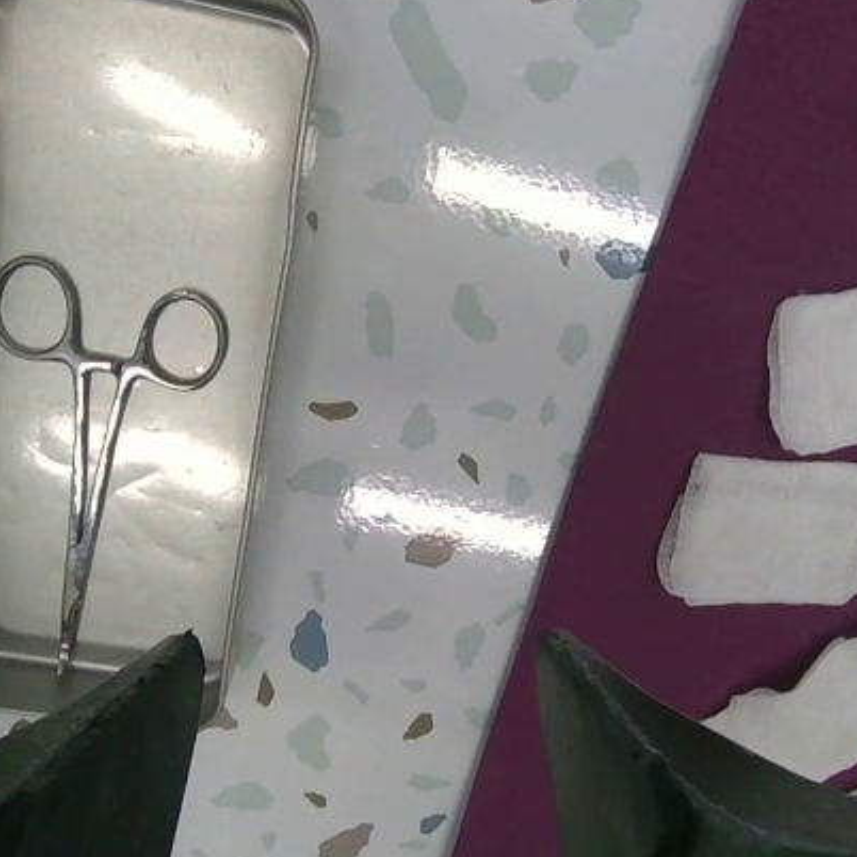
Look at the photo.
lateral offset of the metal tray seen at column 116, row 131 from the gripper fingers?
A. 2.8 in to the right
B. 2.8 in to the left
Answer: B. 2.8 in to the left
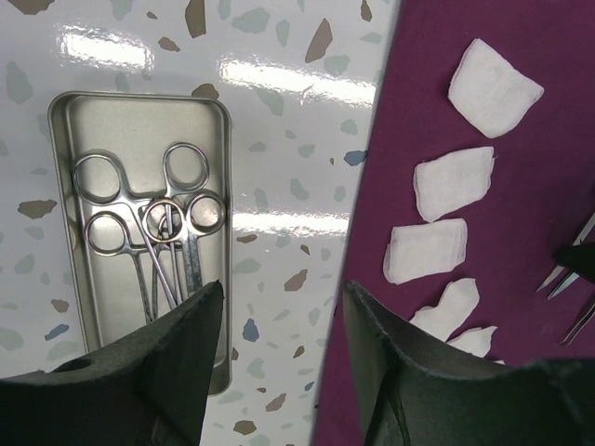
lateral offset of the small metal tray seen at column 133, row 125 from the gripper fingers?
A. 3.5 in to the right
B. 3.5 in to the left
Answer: B. 3.5 in to the left
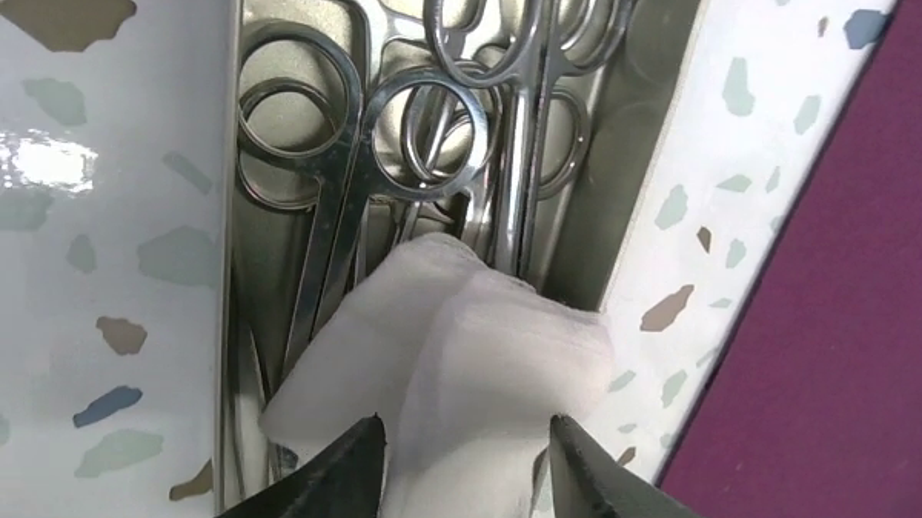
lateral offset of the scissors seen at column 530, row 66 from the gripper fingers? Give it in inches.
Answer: 0.6 in to the right
